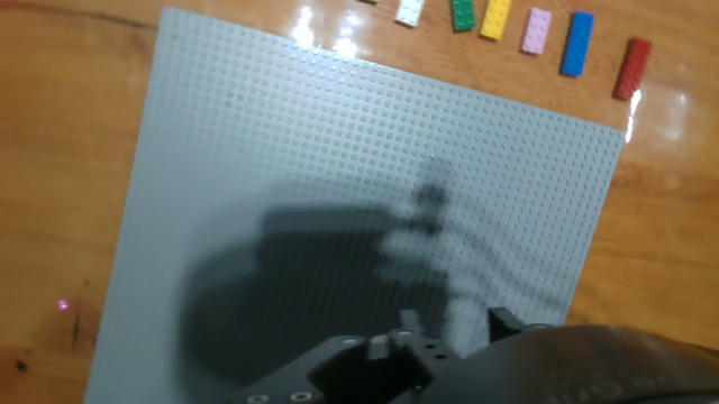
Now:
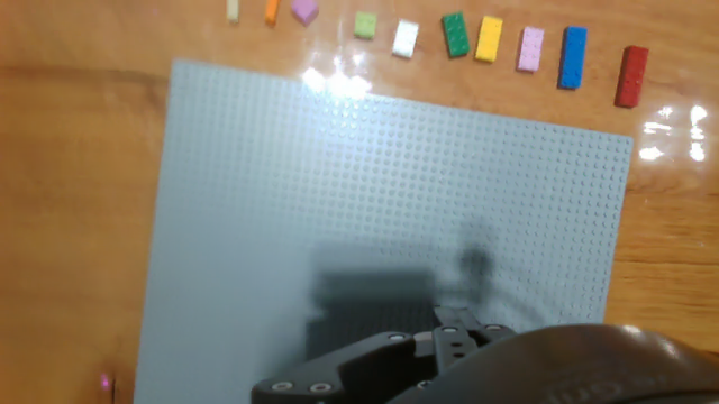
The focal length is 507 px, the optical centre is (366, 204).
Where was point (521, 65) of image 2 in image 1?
[526, 47]
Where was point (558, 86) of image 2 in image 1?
[560, 72]
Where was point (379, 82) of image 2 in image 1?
[379, 50]
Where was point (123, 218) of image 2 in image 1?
[100, 167]
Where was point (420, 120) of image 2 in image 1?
[418, 94]
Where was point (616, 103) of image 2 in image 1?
[614, 95]
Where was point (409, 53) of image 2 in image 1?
[413, 22]
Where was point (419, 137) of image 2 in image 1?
[415, 111]
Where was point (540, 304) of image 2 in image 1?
[515, 287]
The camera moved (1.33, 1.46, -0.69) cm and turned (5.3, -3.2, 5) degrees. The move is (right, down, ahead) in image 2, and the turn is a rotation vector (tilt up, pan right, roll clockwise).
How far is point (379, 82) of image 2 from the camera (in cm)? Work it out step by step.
Same point in image 1: (379, 50)
Lens distortion: small
Corrected for the turn = (379, 50) rotated by (-5.3, 3.2, -5) degrees = (396, 98)
Disparity in x = 396 − 379 = 17 px
Pixels from centre = 396 − 366 = 30 px
Depth = (focal length × move right − pixels from centre × move ahead) / disparity = (507 × 1.33 − 30 × (-0.69)) / 17 = (674.31 − (-20.7)) / 17 = 695.01 / 17 = 40.9 cm
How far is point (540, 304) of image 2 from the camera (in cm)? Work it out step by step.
Same point in image 1: (515, 287)
Lens distortion: small
Corrected for the turn = (515, 287) rotated by (-5.3, 3.2, -5) degrees = (559, 323)
Disparity in x = 559 − 540 = 19 px
Pixels from centre = 559 − 366 = 193 px
Depth = (focal length × move right − pixels from centre × move ahead) / disparity = (507 × 1.33 − 193 × (-0.69)) / 19 = (674.31 − (-133.17)) / 19 = 807.48 / 19 = 42.5 cm
